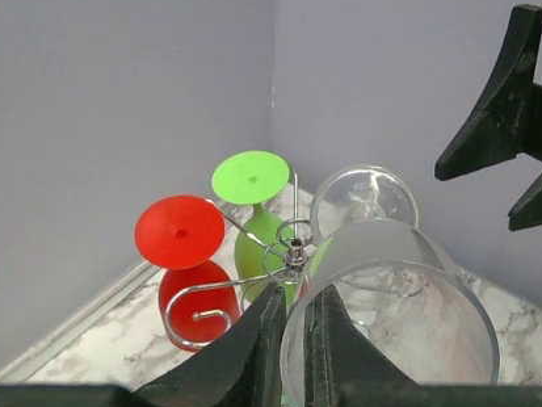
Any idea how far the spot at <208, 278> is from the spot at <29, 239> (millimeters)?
Roughly 299 millimeters.
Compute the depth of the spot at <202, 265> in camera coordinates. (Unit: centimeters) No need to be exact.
Roughly 50 centimeters.
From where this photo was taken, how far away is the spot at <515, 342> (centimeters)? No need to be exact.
Roughly 76 centimeters.
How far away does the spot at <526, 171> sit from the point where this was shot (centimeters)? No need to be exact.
Roughly 76 centimeters.
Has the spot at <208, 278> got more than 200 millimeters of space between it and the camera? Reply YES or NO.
YES.
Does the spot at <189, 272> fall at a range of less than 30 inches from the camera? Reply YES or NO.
YES.
